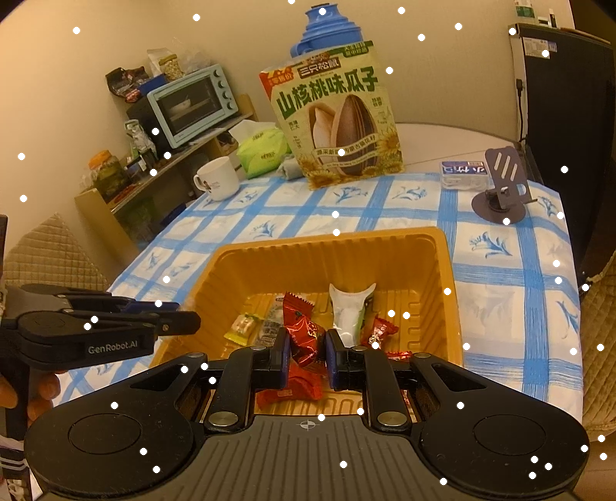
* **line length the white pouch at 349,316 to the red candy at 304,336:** 5.9in.
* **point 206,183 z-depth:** 24.1in.
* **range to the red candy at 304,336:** 5.2in.
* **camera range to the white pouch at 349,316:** 10.9in.
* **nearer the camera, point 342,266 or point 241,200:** Point 342,266.
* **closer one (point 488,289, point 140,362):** Point 488,289.
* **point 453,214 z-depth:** 14.7in.
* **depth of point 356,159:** 19.3in.
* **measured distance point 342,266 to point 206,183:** 17.4in.
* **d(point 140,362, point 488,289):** 17.8in.
